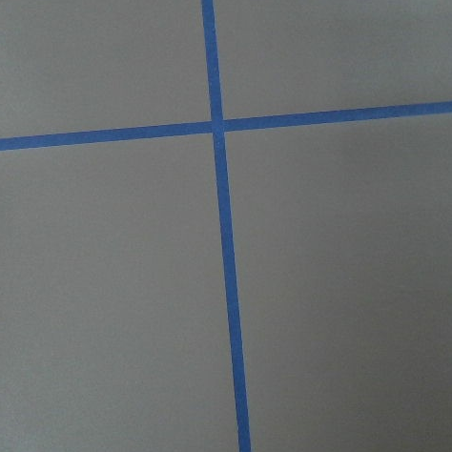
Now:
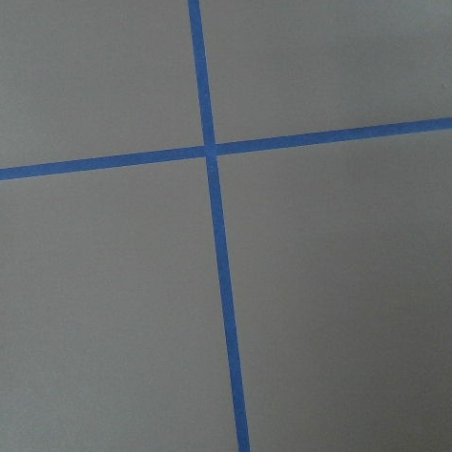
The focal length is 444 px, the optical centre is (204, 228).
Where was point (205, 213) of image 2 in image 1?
[210, 190]
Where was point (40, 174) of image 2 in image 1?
[41, 145]
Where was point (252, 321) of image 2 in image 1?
[255, 303]
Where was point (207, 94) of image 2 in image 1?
[216, 68]
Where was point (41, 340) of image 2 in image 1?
[38, 317]
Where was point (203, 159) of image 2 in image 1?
[210, 135]
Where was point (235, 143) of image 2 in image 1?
[243, 119]
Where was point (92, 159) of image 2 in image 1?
[94, 132]
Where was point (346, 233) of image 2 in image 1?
[354, 215]
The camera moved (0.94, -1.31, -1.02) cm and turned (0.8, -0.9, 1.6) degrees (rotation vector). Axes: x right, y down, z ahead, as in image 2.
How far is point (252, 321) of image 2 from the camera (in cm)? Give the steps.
Same point in image 1: (255, 303)
Lens distortion: small
Corrected for the turn = (255, 303) rotated by (-0.8, 0.9, -1.6) degrees = (264, 308)
Shift in y = 308 − 321 = -13 px
Pixels from centre = 308 − 228 = 80 px
Depth = (focal length × move down − pixels from centre × move ahead) / shift = (444 × (-1.31) − 80 × (-1.02)) / (-13) = (-581.64 − (-81.6)) / (-13) = -500.04 / (-13) = 38.5 cm
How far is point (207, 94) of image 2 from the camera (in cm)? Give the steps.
Same point in image 1: (216, 68)
Lens distortion: small
Corrected for the turn = (216, 68) rotated by (-0.8, 0.9, -1.6) degrees = (219, 75)
Shift in y = 75 − 94 = -19 px
Pixels from centre = 75 − 228 = -153 px
Depth = (focal length × move down − pixels from centre × move ahead) / shift = (444 × (-1.31) − (-153) × (-1.02)) / (-19) = (-581.64 − 156.06) / (-19) = -737.7 / (-19) = 38.8 cm
